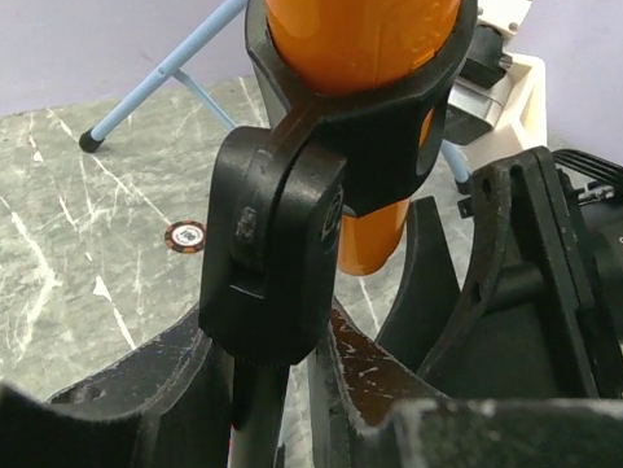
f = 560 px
Please report the distance between the lens and point 586,62. (Unit: m) 0.716
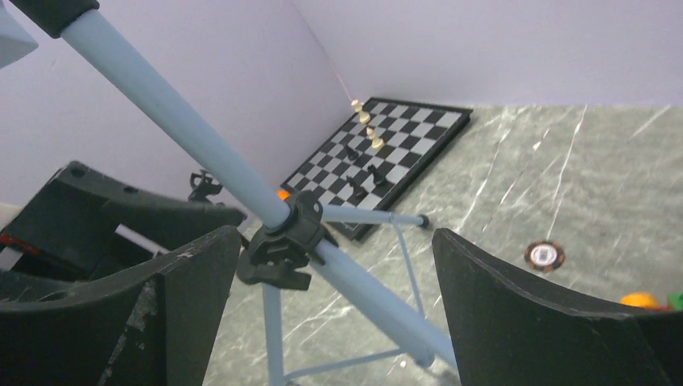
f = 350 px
Please report the distance between the lens and point 576,334. (Unit: m) 0.056
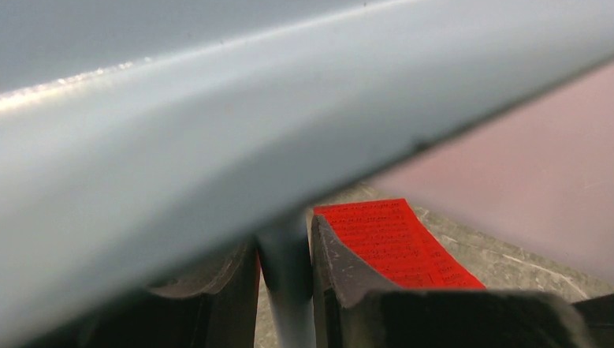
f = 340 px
Please report the distance between the lens and point 522,179. (Unit: m) 0.619
